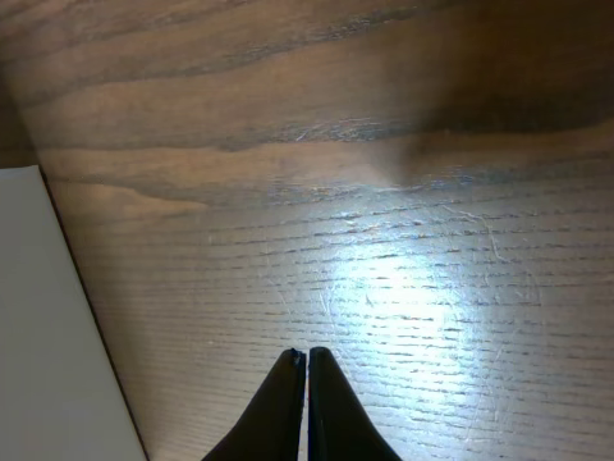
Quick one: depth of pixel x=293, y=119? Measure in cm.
13.1
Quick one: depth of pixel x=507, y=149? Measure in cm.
11.1
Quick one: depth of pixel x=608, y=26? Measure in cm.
9.4
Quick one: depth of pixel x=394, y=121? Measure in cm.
11.9
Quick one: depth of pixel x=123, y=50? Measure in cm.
14.4
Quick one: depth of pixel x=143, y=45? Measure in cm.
14.0
